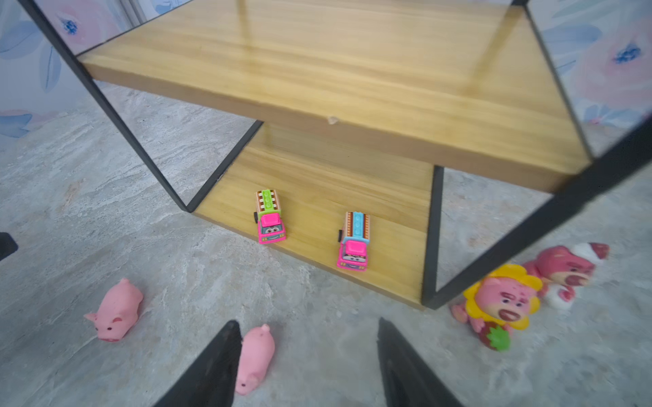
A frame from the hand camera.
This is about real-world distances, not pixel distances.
- straight-line distance pixel (346, 229) to pixel (440, 112): 136 mm
- pixel (133, 226) range from camera: 290 mm
- pixel (440, 112) depth from viewpoint: 110 mm
- range to pixel (292, 85): 128 mm
- viewer distance to pixel (346, 229): 226 mm
